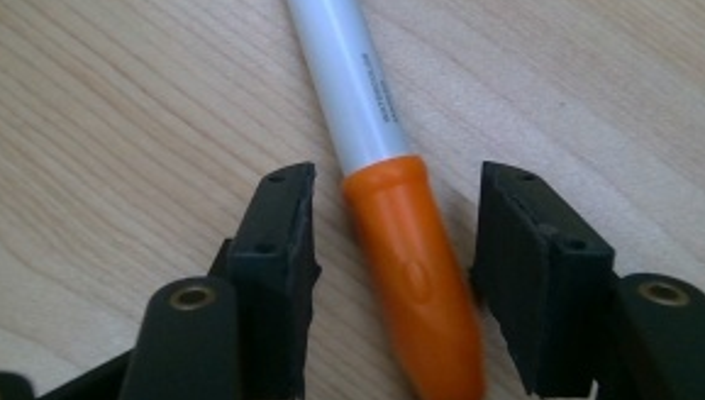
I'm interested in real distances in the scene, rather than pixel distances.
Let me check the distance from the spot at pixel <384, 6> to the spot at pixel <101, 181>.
7.5 centimeters
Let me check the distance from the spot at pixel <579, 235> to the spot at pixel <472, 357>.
3.4 centimeters
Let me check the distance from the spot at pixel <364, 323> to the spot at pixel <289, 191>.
4.0 centimeters
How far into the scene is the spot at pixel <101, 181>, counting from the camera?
11.4 centimeters
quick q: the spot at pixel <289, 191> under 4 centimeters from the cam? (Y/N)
N
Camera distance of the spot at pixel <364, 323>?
11.1 centimeters
